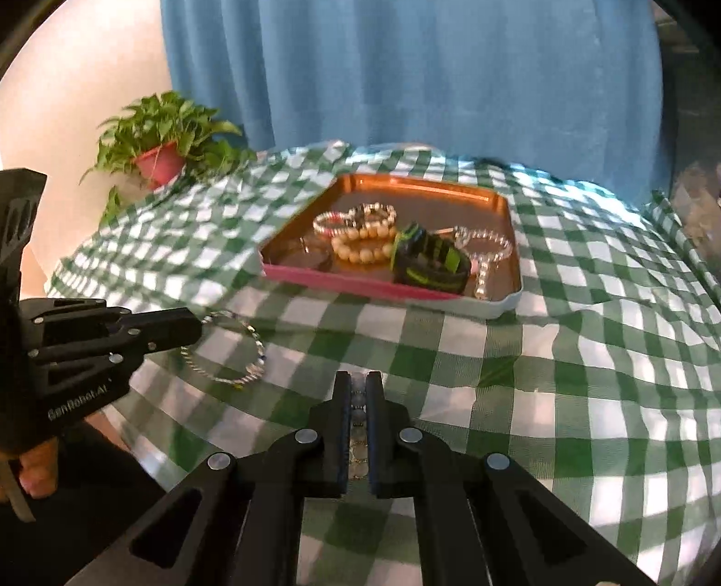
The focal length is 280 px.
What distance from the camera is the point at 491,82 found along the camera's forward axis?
35.7cm

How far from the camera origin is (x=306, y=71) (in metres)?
0.503

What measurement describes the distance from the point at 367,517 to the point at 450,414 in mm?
76

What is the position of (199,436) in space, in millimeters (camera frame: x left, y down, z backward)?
(106, 93, -147)

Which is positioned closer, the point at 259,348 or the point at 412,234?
the point at 259,348

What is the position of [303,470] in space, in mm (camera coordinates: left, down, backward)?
(16, 49, -66)

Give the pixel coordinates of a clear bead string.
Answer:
(487, 252)

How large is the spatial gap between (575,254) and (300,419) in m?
0.328

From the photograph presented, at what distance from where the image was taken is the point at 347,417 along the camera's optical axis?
0.286 feet

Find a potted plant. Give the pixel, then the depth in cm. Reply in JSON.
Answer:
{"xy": [165, 132], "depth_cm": 41.4}

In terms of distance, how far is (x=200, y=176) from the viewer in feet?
2.062

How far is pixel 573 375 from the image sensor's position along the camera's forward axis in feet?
0.491

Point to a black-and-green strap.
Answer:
[429,261]

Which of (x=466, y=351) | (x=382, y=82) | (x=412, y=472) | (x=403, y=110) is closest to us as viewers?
(x=412, y=472)

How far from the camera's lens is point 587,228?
303 millimetres

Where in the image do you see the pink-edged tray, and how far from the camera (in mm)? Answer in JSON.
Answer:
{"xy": [342, 282], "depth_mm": 234}

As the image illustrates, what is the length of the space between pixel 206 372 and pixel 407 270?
0.177 meters

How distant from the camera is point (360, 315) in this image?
21.4cm

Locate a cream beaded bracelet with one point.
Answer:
(363, 250)

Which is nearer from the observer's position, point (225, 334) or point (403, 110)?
point (225, 334)

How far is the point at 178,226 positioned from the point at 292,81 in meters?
0.420

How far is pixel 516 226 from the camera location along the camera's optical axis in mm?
309

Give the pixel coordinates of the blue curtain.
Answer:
[406,63]
